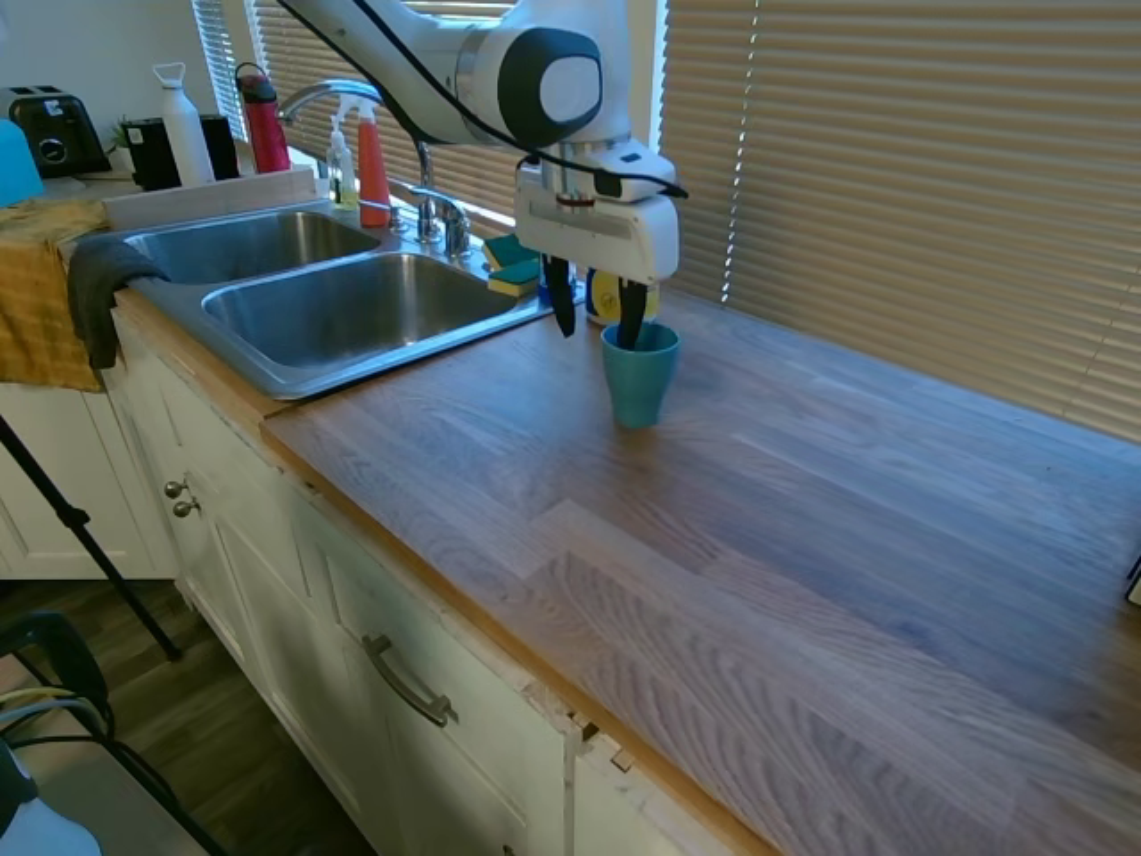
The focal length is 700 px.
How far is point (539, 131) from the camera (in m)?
0.54
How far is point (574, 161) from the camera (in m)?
0.62
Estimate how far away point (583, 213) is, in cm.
67.0
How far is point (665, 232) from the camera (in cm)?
62.3
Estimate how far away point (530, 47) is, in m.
0.51
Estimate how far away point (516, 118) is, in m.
0.52
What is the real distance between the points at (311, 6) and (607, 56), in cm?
22.9
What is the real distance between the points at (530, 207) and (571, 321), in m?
0.13
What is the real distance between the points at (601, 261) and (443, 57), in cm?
22.5
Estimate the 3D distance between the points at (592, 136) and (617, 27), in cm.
8.4
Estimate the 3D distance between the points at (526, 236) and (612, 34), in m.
0.22
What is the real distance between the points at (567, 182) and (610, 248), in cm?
7.2
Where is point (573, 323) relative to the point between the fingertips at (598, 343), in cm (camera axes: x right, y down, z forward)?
-2.7, -2.4, 1.9
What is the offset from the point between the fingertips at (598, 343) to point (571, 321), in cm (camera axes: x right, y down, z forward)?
-2.9, -2.6, 1.6
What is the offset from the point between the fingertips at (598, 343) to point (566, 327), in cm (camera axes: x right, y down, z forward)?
-3.5, -1.9, 1.3
